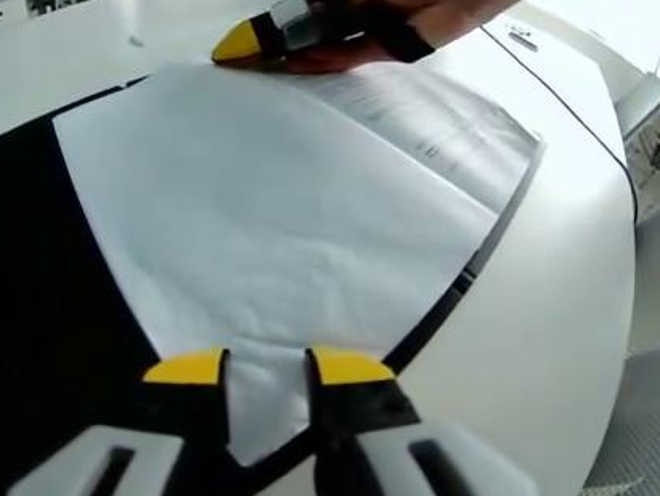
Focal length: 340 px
Prompt: Tell me how far into the scene the surface at <164, 244> sits, measured from the camera. I need it in metres.
Response: 0.149 m

Prompt: How far away does the surface at <225, 259> sit from the point where this was shot? I need it in metres.
Response: 0.151 m

Prompt: Need depth of the surface at <164, 379> from the camera. I need it in metres.
Response: 0.085 m

Prompt: Find the distance between the surface at <171, 150> and the camera. I need it in metres.
Response: 0.192 m

Prompt: Any idea how far the surface at <211, 291> is from the surface at <350, 101>? I need it in metres.
Response: 0.188 m

Prompt: How far away from the viewer does the surface at <490, 304> sit? I need it in metres.
Response: 0.164 m

Prompt: What depth does the camera see the surface at <350, 101> at? I need it in metres.
Response: 0.252 m

Prompt: Depth of the surface at <211, 291> from the viewer? I need it in metres.
Response: 0.140 m

